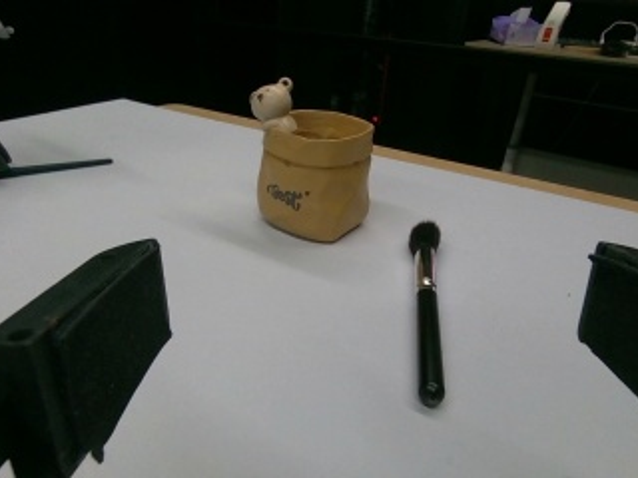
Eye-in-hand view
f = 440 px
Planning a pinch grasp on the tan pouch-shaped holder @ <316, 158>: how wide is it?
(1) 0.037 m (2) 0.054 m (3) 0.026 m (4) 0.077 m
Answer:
4
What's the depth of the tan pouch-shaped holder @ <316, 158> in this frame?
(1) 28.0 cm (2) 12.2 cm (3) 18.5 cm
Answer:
1
